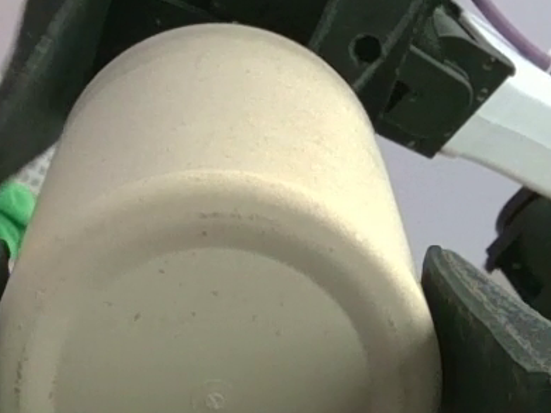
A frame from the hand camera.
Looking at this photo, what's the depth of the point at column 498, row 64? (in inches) About 15.8 in.
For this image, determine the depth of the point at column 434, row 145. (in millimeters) The point at column 434, row 145 sits about 407 mm away.
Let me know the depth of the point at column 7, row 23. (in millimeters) That's 914 mm.
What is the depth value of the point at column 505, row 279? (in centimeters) Roughly 61.0 cm from the viewpoint.
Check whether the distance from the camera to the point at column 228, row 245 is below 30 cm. yes
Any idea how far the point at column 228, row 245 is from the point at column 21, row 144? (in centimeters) My estimate is 12.8 cm.
